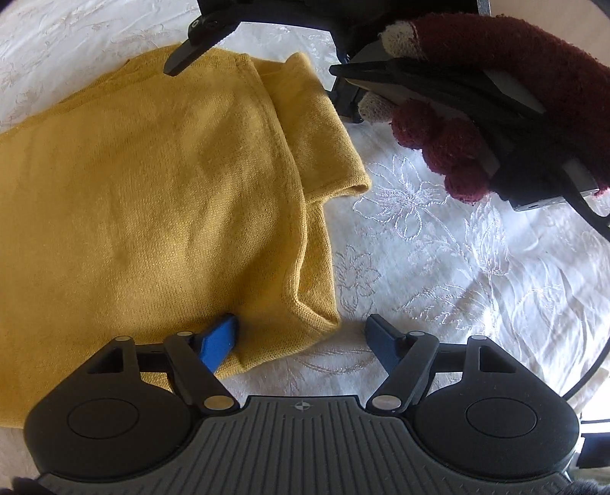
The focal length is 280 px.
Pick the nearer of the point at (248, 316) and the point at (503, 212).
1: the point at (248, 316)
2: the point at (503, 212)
1
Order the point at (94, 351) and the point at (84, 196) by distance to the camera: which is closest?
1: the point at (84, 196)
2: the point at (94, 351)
2
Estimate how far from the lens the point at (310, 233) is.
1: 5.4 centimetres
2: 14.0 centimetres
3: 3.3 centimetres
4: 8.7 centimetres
2
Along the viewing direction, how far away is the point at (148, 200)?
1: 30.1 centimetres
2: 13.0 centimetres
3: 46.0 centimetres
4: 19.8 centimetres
2
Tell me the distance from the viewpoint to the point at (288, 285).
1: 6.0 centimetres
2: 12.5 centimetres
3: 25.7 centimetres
2
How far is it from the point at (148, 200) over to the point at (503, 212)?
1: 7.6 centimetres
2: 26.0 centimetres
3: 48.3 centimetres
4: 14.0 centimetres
2
